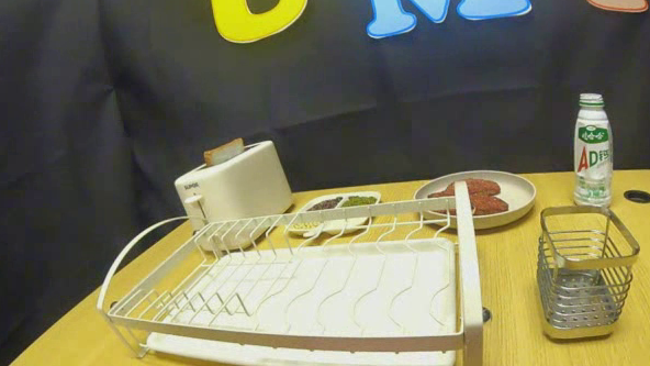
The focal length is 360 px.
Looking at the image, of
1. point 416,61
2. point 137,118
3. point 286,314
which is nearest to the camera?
point 286,314

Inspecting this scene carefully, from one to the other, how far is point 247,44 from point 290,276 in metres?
0.69

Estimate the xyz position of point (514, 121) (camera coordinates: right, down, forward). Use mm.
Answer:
(379, -162, 661)

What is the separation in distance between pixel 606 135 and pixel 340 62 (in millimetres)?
567

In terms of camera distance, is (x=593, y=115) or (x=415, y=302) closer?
(x=415, y=302)

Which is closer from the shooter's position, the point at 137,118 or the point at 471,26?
the point at 471,26

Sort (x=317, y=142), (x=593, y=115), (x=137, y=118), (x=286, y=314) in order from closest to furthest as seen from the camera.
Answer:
(x=286, y=314), (x=593, y=115), (x=317, y=142), (x=137, y=118)

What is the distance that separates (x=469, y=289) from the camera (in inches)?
7.83

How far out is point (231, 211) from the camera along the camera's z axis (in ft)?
1.96

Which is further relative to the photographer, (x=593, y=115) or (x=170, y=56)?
(x=170, y=56)

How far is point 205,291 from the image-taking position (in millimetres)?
472

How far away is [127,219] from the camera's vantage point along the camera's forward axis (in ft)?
3.37

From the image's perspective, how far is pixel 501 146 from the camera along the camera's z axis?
0.69m

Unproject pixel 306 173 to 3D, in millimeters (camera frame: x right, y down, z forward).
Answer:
(-45, -29, 895)

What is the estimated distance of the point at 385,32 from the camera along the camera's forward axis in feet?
2.35

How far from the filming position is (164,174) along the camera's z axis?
3.481 feet

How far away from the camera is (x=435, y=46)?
0.68 m

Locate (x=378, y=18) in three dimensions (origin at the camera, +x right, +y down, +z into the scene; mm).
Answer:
(100, -422, 711)

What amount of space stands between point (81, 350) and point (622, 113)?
3.620ft

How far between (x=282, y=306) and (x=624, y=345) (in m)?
0.36

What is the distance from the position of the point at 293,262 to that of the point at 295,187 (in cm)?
43.3

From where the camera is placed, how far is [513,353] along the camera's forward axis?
231mm

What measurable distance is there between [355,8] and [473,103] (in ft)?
1.18
